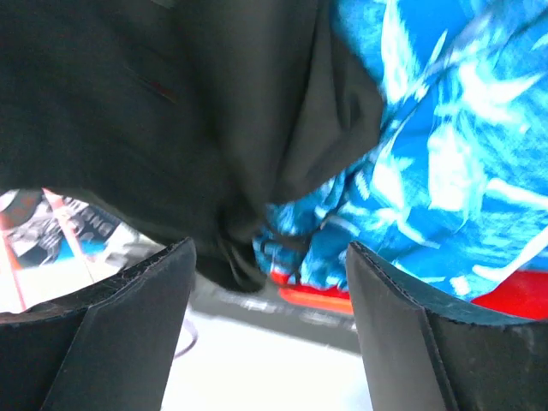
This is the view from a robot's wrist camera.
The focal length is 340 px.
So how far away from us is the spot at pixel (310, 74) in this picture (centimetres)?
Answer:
approximately 20.9 centimetres
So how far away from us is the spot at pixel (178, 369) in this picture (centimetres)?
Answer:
approximately 63.6 centimetres
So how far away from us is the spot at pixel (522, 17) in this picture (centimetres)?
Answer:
approximately 16.7 centimetres
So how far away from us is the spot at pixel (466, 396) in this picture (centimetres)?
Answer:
approximately 5.6 centimetres
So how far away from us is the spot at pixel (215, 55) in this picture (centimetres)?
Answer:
approximately 19.2 centimetres
